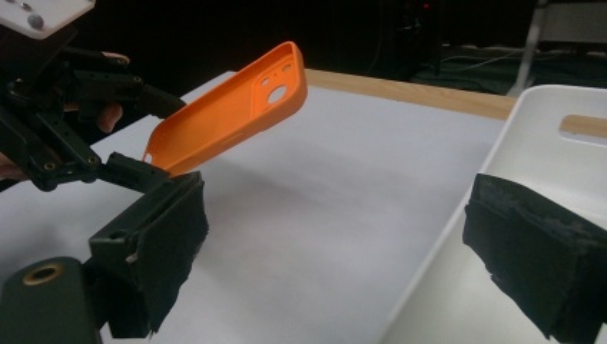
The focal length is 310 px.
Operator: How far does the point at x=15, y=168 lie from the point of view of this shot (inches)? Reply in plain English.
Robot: I'd estimate 8.7 inches.
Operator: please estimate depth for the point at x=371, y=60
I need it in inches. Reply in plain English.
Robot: Looks like 64.7 inches.
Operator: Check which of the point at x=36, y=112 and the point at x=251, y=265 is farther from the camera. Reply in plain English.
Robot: I'd go with the point at x=251, y=265.
